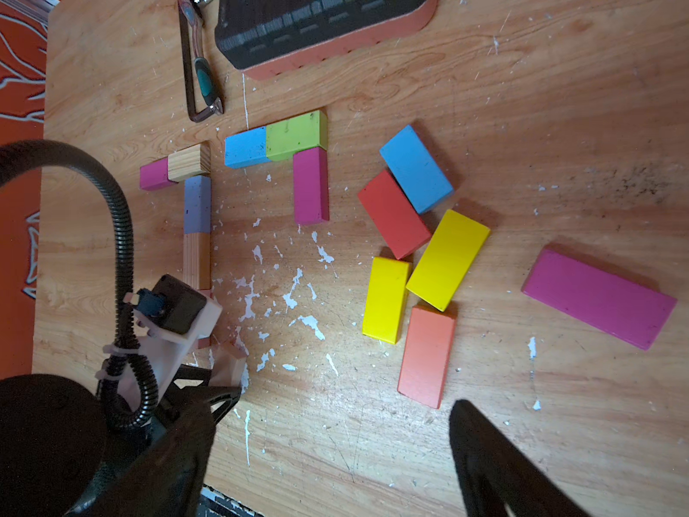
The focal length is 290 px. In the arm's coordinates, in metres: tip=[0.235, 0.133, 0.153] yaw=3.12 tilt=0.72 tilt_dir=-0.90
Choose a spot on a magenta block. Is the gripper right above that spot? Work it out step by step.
Magenta block: at (629, 311)
Going straight down, the gripper lands at: (422, 342)
Offset right in the picture ≈ 0.108 m
Offset up in the picture ≈ 0.027 m
Picture right, in the arm's axes = (cos(yaw), sin(yaw)) = (cos(3.12), sin(3.12)) = (-1.000, 0.022)
Picture up, in the arm's axes = (-sin(yaw), cos(yaw)) = (-0.022, -1.000)
Move = offset right × picture right + offset up × picture up = 0.108 × (-1.000, 0.022) + 0.027 × (-0.022, -1.000) = (-0.109, -0.025) m
Target = tip + move = (0.235, 0.133) + (-0.109, -0.025) = (0.126, 0.108) m
Distance to move = √((-0.109)² + (-0.025)²) = 0.112 m
Lined up (within 0.02 m)? 0.112 ≥ 0.02, so no
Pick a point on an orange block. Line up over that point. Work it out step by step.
Orange block: at (431, 329)
Going straight down, the gripper lands at: (422, 342)
Offset right in the picture ≈ 0.006 m
Offset up in the picture ≈ 0.009 m
Picture right, in the arm's axes = (cos(yaw), sin(yaw)) = (cos(3.12), sin(3.12)) = (-1.000, 0.022)
Picture up, in the arm's axes = (-sin(yaw), cos(yaw)) = (-0.022, -1.000)
Move = offset right × picture right + offset up × picture up = 0.006 × (-1.000, 0.022) + 0.009 × (-0.022, -1.000) = (-0.006, -0.009) m
Target = tip + move = (0.235, 0.133) + (-0.006, -0.009) = (0.229, 0.124) m
Distance to move = √((-0.006)² + (-0.009)²) = 0.011 m
Lined up before the move (within 0.02 m)? 0.011 < 0.02, so yes
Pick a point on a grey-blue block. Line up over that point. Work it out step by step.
Grey-blue block: at (417, 173)
Going straight down, the gripper lands at: (422, 342)
Offset right in the picture ≈ -0.002 m
Offset up in the picture ≈ 0.114 m
Picture right, in the arm's axes = (cos(yaw), sin(yaw)) = (cos(3.12), sin(3.12)) = (-1.000, 0.022)
Picture up, in the arm's axes = (-sin(yaw), cos(yaw)) = (-0.022, -1.000)
Move = offset right × picture right + offset up × picture up = -0.002 × (-1.000, 0.022) + 0.114 × (-0.022, -1.000) = (-0.001, -0.114) m
Target = tip + move = (0.235, 0.133) + (-0.001, -0.114) = (0.234, 0.019) m
Distance to move = √((-0.001)² + (-0.114)²) = 0.114 m
Lined up before the move (within 0.02 m)? 0.114 ≥ 0.02, so no
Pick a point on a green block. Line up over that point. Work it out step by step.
Green block: at (299, 133)
Going straight down, the gripper lands at: (422, 342)
Offset right in the picture ≈ -0.107 m
Offset up in the picture ≈ 0.163 m
Picture right, in the arm's axes = (cos(yaw), sin(yaw)) = (cos(3.12), sin(3.12)) = (-1.000, 0.022)
Picture up, in the arm's axes = (-sin(yaw), cos(yaw)) = (-0.022, -1.000)
Move = offset right × picture right + offset up × picture up = -0.107 × (-1.000, 0.022) + 0.163 × (-0.022, -1.000) = (0.103, -0.165) m
Target = tip + move = (0.235, 0.133) + (0.103, -0.165) = (0.338, -0.032) m
Distance to move = √(0.103² + (-0.165)²) = 0.195 m
Lined up before the move (within 0.02 m)? 0.195 ≥ 0.02, so no
